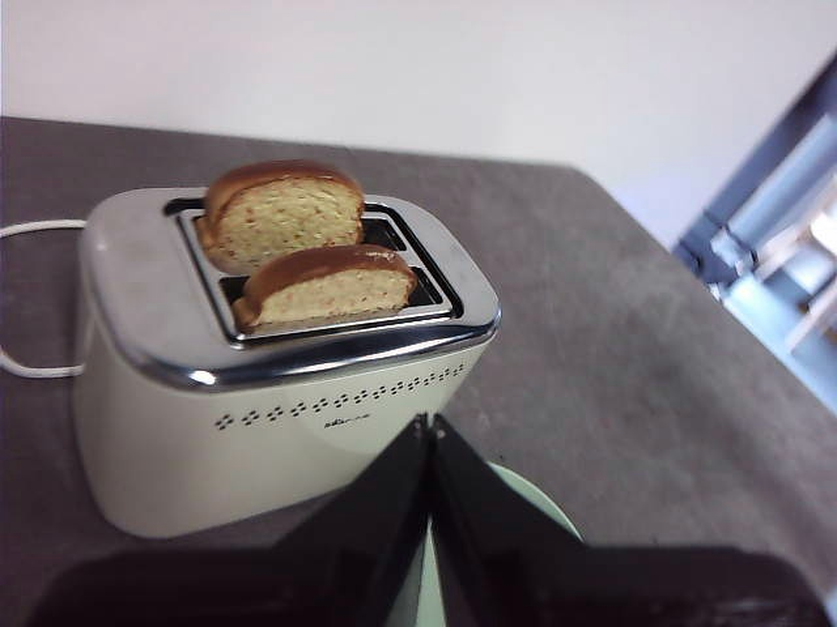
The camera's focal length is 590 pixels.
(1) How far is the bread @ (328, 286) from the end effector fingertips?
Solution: About 201 mm.
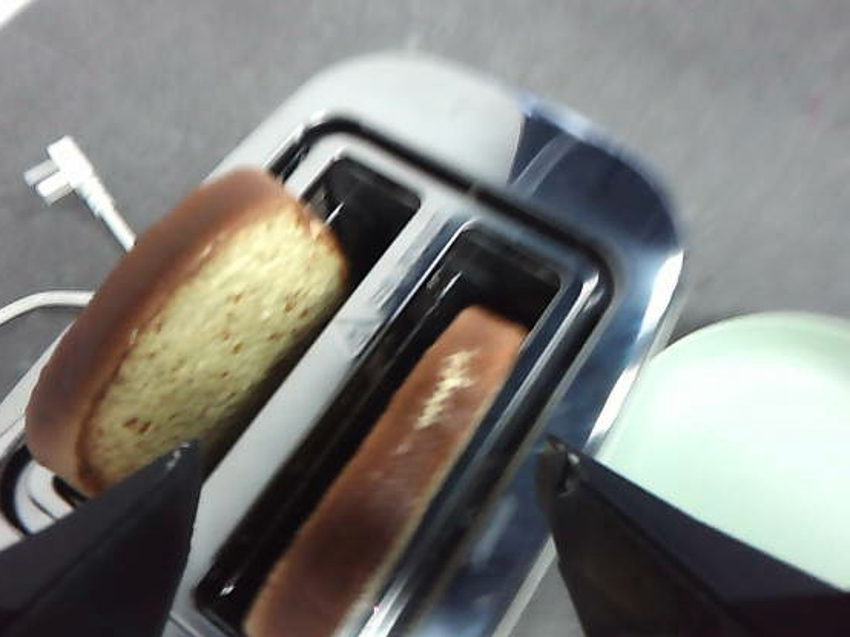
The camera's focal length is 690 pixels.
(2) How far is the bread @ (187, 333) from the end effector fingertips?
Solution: About 87 mm.
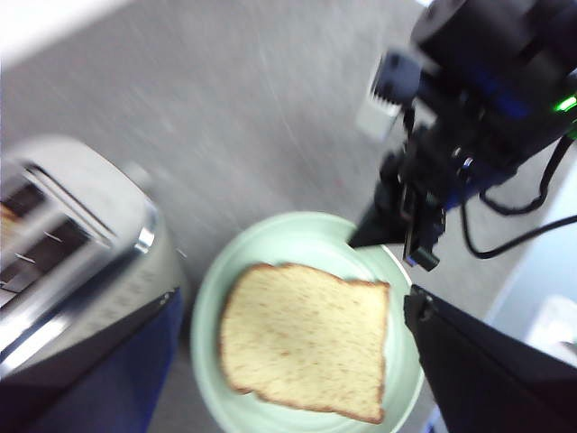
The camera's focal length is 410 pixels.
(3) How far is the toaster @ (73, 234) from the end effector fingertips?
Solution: About 250 mm.
